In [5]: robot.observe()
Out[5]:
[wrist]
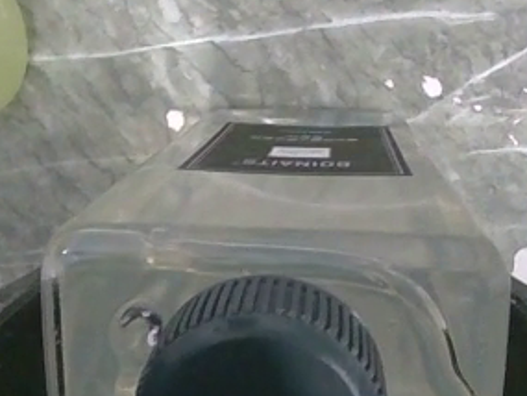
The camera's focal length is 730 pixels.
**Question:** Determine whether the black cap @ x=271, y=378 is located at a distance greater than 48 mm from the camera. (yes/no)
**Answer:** Yes.

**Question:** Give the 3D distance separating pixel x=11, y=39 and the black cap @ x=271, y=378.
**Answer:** 194 mm.

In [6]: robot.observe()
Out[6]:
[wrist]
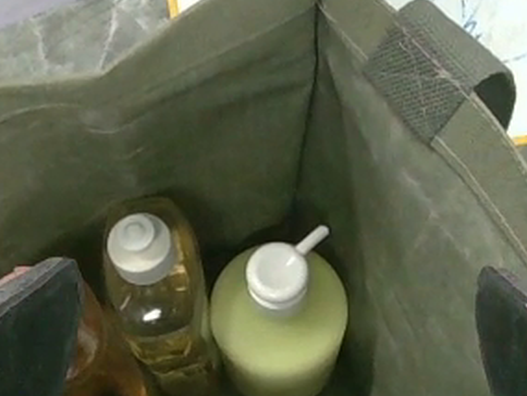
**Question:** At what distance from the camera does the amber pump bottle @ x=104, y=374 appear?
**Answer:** 351 mm.

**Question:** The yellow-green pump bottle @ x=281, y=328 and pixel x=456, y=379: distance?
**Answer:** 93 mm.

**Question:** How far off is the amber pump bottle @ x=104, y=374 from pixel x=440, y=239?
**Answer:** 174 mm.

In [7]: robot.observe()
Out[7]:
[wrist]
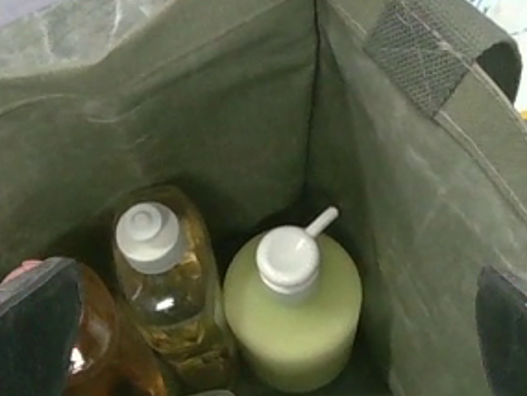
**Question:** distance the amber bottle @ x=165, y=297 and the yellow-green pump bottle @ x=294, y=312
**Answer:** 67 mm.

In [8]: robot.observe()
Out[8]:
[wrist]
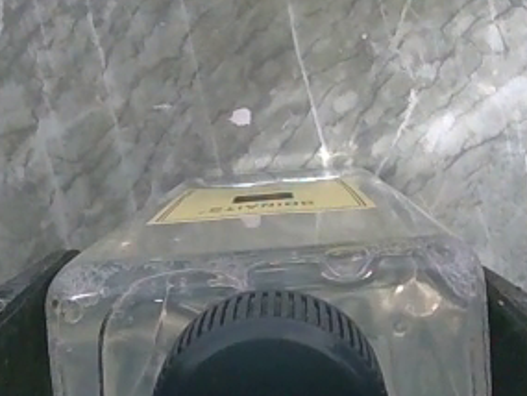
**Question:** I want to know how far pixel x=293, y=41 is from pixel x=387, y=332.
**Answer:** 171 mm.

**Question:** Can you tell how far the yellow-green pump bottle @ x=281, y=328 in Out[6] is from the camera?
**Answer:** 380 mm.

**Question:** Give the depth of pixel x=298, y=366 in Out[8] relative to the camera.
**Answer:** 102 mm.

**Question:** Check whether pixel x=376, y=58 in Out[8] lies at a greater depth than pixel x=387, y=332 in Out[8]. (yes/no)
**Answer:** Yes.

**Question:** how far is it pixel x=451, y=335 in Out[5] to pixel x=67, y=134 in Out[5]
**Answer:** 199 mm.

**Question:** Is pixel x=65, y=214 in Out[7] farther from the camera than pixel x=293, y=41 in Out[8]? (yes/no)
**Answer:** Yes.

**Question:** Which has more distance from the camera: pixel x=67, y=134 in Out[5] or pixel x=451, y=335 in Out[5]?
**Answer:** Pixel x=67, y=134 in Out[5].

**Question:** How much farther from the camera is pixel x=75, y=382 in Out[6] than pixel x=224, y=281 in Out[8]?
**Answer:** 213 mm.

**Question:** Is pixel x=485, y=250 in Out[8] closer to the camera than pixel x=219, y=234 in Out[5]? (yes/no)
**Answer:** No.

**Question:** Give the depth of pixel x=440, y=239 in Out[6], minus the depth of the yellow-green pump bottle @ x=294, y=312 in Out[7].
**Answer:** -90 mm.

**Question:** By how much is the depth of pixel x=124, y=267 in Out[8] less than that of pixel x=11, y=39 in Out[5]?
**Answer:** 124 mm.

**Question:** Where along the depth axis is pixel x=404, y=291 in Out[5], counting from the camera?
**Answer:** 110 mm.

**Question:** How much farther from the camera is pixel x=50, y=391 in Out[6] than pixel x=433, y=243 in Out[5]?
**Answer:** 21 mm.

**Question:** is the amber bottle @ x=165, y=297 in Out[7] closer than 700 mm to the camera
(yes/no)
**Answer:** Yes.

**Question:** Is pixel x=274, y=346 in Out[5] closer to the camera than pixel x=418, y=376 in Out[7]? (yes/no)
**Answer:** Yes.

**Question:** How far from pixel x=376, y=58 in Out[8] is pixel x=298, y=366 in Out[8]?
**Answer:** 191 mm.

